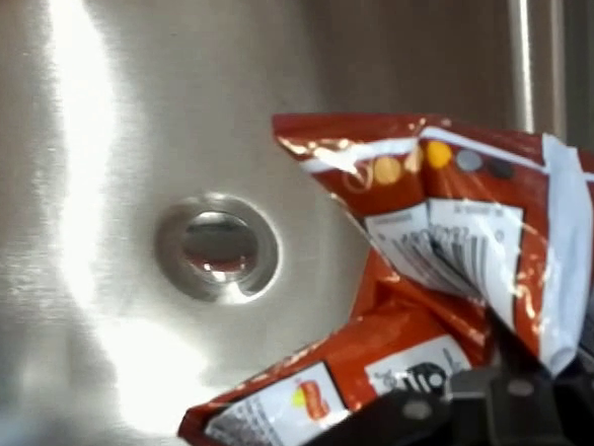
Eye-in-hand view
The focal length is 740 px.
farther from camera (the drain at (215, 240) vs the packet at (517, 223)) - The drain.
grip width for the drain at (215, 240) - 2.7 in.
